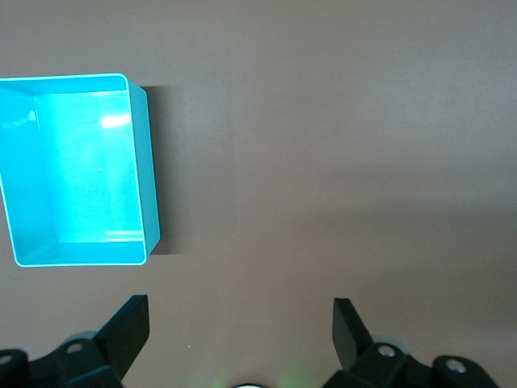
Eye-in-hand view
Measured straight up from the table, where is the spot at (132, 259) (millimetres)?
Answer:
86
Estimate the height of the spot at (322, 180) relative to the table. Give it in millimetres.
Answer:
0
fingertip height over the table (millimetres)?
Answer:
461
